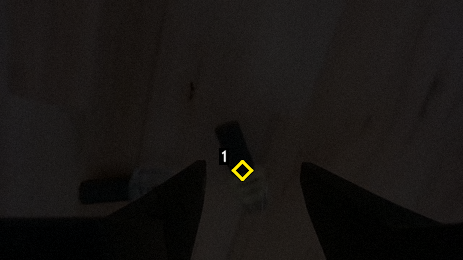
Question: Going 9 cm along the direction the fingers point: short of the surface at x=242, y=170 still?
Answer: Nope.

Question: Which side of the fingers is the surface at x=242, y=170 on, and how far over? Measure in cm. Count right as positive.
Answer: -0.3

